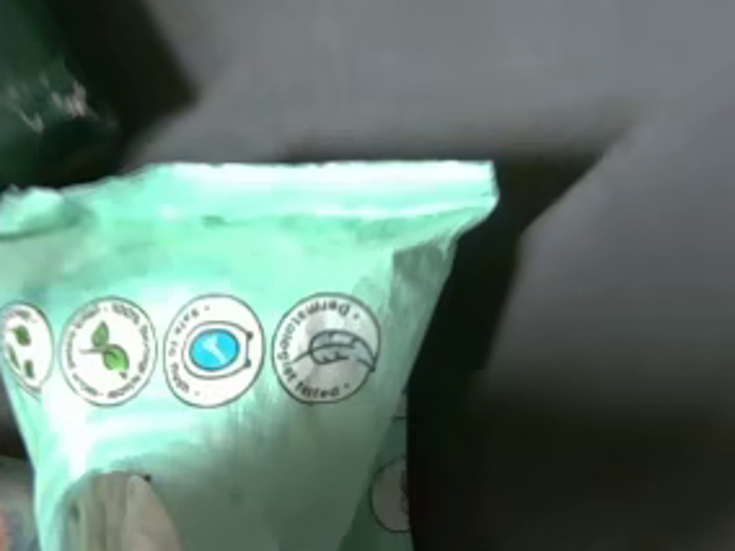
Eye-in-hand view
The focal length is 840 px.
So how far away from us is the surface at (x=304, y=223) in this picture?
about 11 cm
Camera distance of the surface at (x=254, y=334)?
about 11 cm
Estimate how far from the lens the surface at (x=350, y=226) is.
about 11 cm
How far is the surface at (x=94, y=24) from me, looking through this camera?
about 14 cm
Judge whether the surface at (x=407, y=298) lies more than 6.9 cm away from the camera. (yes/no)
yes
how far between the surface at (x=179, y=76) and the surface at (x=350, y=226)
about 5 cm
